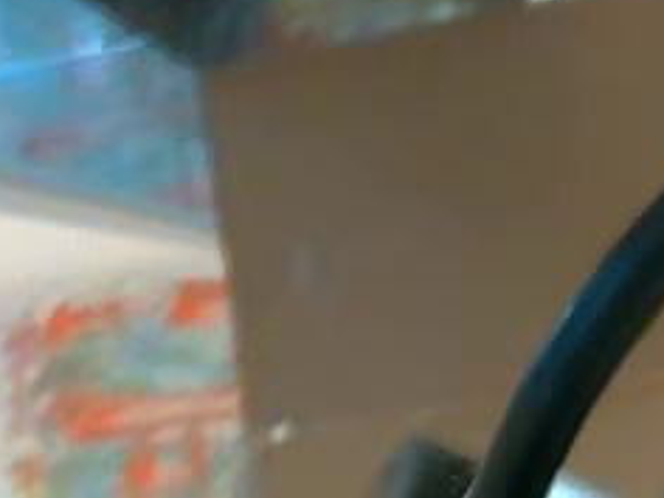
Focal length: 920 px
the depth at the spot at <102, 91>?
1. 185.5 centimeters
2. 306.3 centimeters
1.
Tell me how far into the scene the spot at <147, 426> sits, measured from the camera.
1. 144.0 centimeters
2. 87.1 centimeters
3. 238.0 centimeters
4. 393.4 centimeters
3.
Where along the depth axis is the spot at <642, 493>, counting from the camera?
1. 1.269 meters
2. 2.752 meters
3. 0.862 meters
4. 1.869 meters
3.
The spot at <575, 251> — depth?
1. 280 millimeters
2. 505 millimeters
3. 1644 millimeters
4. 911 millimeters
4.
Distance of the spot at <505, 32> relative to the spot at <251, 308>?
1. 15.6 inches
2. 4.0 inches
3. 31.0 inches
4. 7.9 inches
1.
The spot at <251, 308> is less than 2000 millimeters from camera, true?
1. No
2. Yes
2.
